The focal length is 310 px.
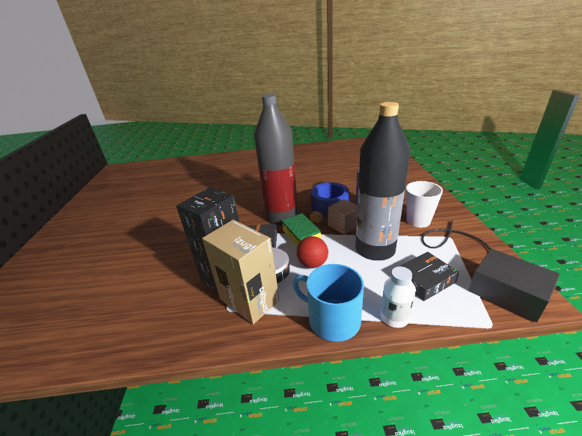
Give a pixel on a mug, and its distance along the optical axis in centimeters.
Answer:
(333, 291), 56.1 centimeters

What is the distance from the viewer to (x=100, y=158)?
1.219m

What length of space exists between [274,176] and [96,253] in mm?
484

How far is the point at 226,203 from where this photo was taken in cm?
54.4

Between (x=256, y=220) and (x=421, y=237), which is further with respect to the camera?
(x=256, y=220)

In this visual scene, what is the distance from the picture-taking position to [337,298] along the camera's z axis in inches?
22.48

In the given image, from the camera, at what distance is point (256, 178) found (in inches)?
41.00

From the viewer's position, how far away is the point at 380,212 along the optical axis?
58.9cm

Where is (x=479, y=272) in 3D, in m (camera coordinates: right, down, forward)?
(0.328, 0.095, 0.536)

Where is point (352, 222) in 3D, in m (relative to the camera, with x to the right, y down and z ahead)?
(0.148, 0.011, 0.740)

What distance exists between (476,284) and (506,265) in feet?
0.201

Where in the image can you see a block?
(342,216)

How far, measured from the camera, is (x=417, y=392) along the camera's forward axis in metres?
1.122

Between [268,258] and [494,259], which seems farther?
[494,259]

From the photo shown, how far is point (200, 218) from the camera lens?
1.670 ft

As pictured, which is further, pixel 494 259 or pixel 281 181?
pixel 281 181

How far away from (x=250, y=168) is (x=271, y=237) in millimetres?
477

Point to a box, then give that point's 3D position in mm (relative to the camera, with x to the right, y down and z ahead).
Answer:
(430, 275), at (258, 107, 570)

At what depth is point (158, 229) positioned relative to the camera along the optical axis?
82.4 cm

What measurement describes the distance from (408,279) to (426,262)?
156mm

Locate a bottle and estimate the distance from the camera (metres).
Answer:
[398, 298], 0.478 metres
